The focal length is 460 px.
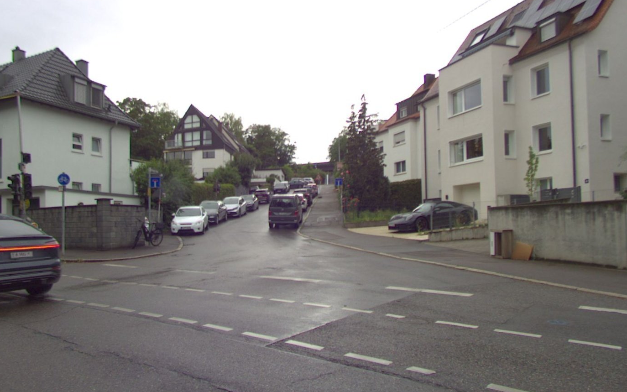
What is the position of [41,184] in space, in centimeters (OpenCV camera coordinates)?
(-1508, -65, 2372)

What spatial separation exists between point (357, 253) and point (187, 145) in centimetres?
5777

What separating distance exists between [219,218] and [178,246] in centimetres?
1090

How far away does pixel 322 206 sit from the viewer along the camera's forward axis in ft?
148

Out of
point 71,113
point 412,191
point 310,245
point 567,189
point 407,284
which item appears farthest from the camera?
point 412,191

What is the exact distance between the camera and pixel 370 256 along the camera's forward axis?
14.8 metres

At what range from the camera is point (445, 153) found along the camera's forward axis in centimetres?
2992

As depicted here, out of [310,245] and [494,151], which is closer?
[310,245]

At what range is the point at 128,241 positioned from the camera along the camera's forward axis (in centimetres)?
1742

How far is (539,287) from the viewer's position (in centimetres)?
871

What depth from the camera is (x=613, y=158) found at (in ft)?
77.2

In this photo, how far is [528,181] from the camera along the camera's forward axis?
26126mm

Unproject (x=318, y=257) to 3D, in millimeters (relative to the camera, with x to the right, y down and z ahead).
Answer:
(125, 1906, 14500)

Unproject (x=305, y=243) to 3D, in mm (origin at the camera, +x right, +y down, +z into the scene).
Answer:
(-410, 2060, 20312)

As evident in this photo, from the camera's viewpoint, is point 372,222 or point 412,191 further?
point 412,191

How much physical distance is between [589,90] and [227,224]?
21.3m

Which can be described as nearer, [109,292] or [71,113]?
[109,292]

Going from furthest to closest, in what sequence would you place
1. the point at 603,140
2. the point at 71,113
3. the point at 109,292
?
the point at 71,113 → the point at 603,140 → the point at 109,292

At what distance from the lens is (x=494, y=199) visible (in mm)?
26211

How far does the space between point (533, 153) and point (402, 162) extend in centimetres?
2370

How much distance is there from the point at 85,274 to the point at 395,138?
4275 cm

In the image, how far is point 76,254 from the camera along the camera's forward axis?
7327 mm

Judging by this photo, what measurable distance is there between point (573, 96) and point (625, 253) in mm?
14958
